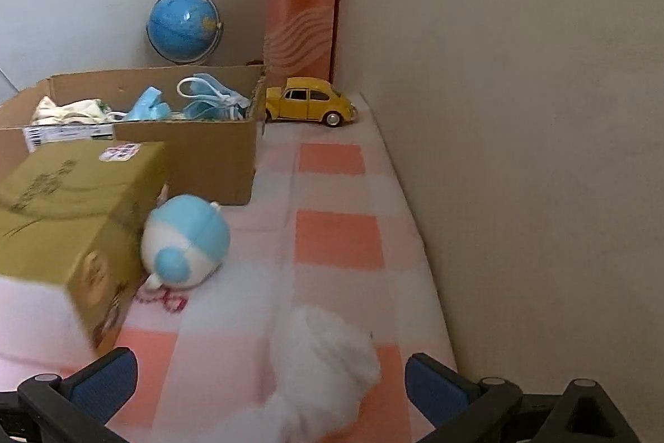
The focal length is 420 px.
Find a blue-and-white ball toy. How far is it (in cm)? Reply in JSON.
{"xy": [186, 240], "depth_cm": 20.4}
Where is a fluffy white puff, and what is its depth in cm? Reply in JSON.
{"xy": [317, 377], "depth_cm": 13.9}
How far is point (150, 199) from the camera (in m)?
0.23
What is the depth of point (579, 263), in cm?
11.2
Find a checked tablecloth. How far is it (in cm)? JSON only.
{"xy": [331, 237], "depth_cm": 26.4}
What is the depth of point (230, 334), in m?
0.20
